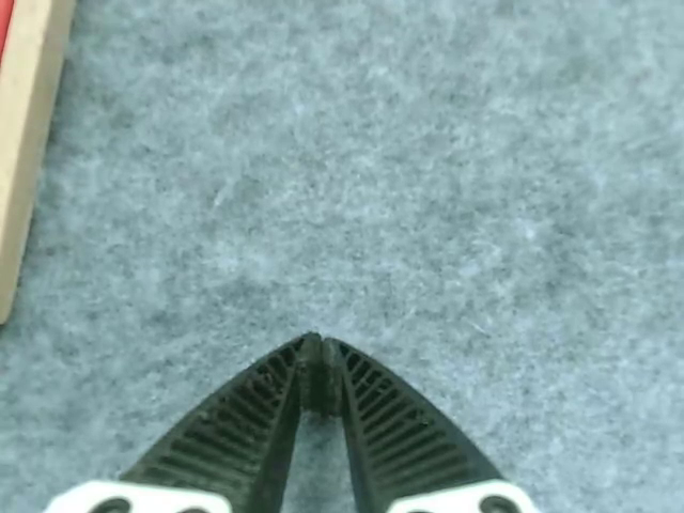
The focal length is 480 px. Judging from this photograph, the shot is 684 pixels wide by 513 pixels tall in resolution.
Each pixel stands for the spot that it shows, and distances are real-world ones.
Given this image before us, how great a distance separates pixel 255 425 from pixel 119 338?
5.3 cm

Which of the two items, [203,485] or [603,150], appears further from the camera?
[603,150]

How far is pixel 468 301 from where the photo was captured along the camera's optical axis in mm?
121

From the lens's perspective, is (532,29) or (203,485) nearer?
(203,485)

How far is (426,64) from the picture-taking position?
12.4cm

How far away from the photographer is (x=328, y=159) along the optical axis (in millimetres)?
124

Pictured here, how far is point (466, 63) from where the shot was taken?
0.124 metres

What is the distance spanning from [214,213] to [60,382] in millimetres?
58

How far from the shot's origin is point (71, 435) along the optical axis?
0.122m

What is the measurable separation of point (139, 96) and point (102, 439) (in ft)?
0.290

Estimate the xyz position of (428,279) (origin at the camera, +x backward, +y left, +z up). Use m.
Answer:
(-0.122, -0.019, -0.006)

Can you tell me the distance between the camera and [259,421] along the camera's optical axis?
3.68 inches

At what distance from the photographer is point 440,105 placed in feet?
0.405

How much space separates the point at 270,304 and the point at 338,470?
0.045 m

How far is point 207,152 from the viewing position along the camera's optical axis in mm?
125

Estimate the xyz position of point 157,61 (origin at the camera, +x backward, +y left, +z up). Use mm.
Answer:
(-127, 52, 51)

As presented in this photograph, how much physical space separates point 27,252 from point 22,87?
0.041 m

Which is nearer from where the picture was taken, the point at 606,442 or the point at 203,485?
the point at 203,485

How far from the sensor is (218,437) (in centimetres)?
8.8

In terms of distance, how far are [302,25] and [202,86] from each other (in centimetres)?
3.1

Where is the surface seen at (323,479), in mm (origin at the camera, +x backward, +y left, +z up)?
(-120, 8, -55)
